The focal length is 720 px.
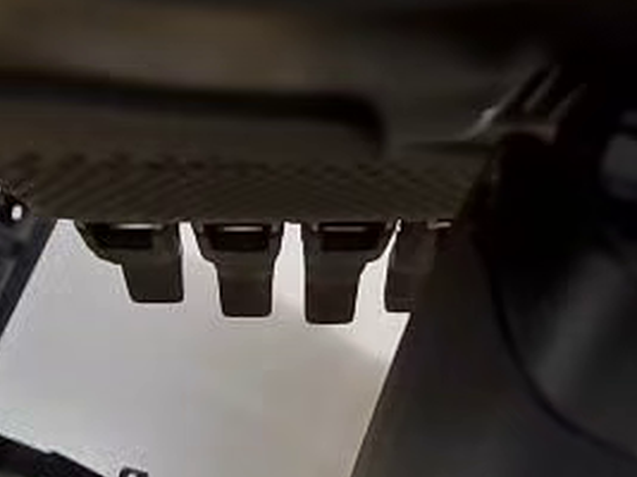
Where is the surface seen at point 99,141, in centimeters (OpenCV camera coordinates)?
(-2.0, -0.8, 6.6)

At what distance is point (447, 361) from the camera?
0.213 feet

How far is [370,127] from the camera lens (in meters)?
0.06

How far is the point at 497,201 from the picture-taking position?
0.211 ft

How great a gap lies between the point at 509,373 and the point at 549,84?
2.2 centimetres

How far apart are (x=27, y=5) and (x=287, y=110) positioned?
0.79 inches

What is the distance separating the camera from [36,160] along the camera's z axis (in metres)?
0.08

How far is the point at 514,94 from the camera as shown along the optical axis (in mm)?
59

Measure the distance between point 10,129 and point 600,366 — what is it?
5.3 cm

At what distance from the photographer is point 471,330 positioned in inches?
2.48

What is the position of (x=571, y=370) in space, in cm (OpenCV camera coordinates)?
(2.0, 1.0, 5.6)

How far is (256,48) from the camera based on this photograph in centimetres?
5.5

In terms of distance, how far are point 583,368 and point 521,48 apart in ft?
0.08

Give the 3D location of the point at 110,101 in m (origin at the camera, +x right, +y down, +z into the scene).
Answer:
(-0.017, -0.011, 0.060)

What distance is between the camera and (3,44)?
5.5 centimetres

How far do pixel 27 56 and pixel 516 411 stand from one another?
0.05 meters

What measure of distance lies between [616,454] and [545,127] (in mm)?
27

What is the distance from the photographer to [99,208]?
92 mm
